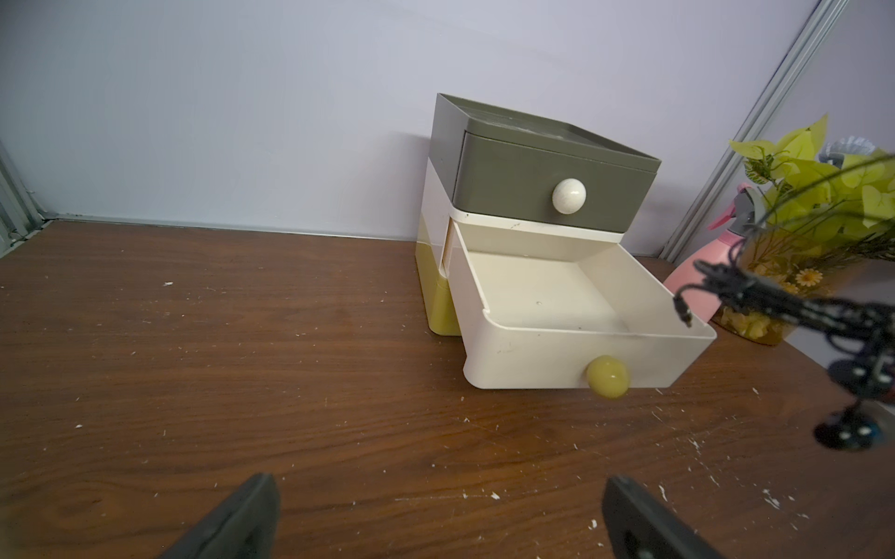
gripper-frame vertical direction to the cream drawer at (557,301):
Down.
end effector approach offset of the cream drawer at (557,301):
24.0 cm.
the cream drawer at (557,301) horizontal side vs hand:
Right.
